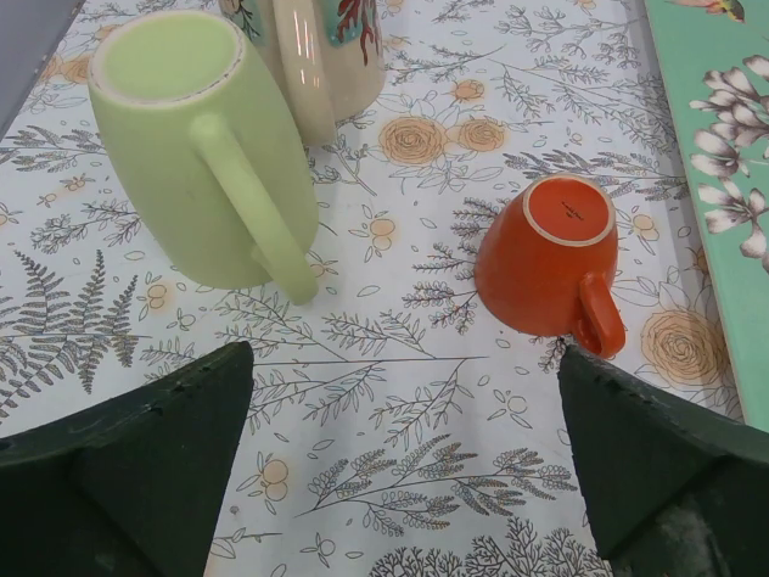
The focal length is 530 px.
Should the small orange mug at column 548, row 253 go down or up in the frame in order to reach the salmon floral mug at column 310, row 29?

Up

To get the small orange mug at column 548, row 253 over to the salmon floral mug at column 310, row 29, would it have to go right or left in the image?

Left

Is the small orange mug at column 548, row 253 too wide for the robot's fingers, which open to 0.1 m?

No

